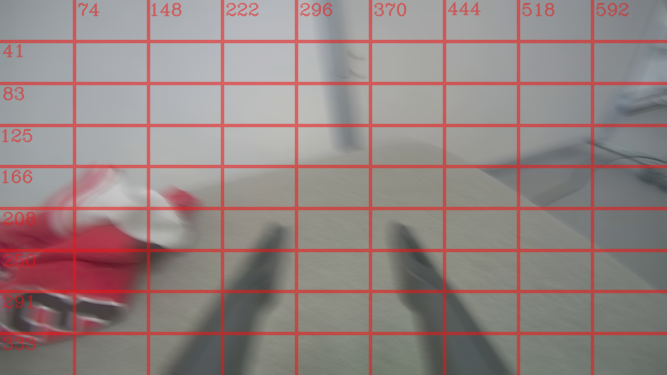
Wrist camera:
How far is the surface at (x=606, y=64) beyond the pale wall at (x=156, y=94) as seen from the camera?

29.5 cm

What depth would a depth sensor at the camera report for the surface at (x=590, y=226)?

65.6 cm

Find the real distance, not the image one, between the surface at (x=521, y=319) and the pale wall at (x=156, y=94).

61.4 cm

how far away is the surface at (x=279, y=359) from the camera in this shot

16.8 cm

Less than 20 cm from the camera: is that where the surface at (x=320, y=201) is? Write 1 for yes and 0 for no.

0

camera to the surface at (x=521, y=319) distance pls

16.7 cm

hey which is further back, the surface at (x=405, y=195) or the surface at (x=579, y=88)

the surface at (x=579, y=88)

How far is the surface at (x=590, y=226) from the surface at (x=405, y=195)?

71.5 cm

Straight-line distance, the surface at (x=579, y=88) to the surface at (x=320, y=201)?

100.0 cm

